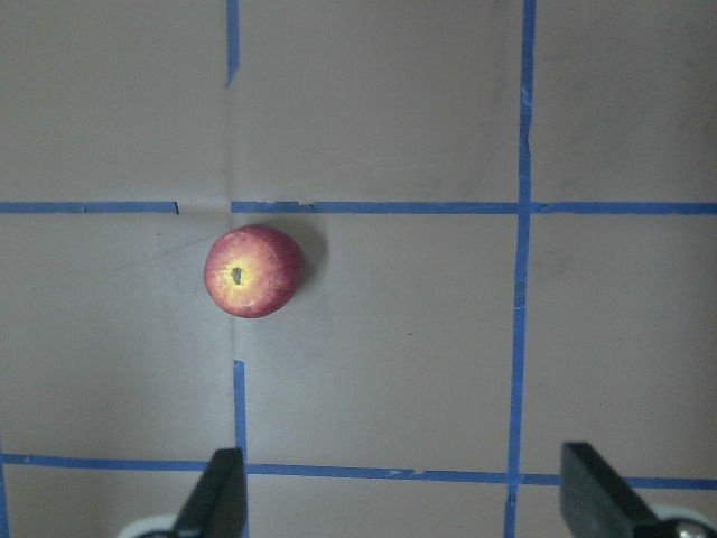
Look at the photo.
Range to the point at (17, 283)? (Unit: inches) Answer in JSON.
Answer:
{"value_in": 18.3}
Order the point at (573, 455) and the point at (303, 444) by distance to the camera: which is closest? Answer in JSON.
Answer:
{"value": "point at (573, 455)"}
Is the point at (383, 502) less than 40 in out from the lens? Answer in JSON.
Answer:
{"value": true}
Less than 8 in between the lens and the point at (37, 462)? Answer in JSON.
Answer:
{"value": false}
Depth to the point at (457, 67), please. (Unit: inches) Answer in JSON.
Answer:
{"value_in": 16.5}
